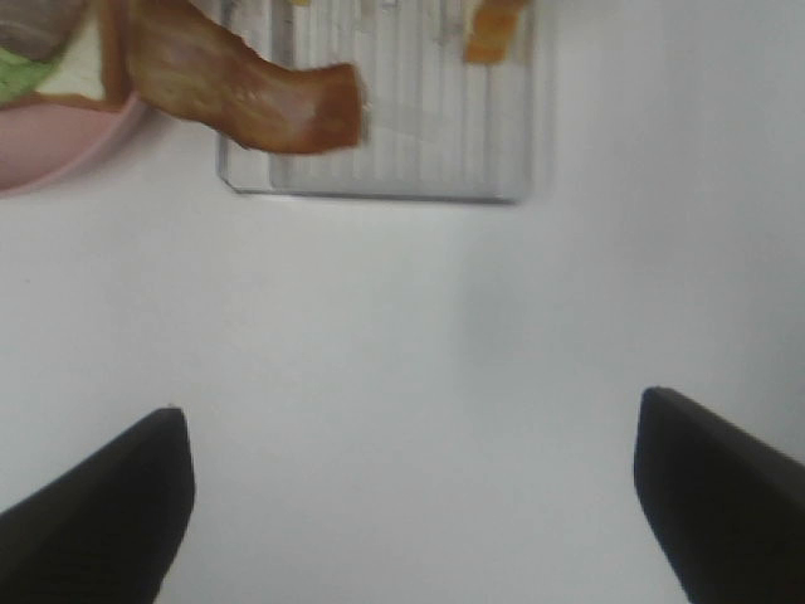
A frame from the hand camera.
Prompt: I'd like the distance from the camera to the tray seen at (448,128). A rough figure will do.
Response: 12 inches.

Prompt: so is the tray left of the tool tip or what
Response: Nope.

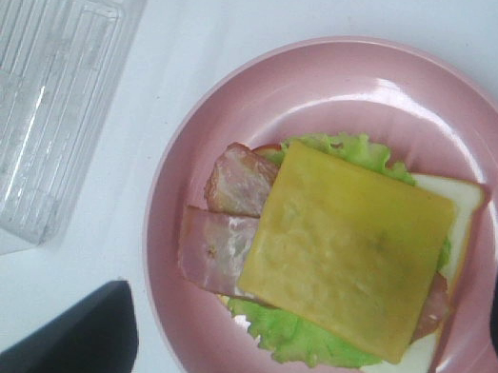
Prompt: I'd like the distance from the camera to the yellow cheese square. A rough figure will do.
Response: 9 inches.

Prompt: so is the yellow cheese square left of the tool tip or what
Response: Nope.

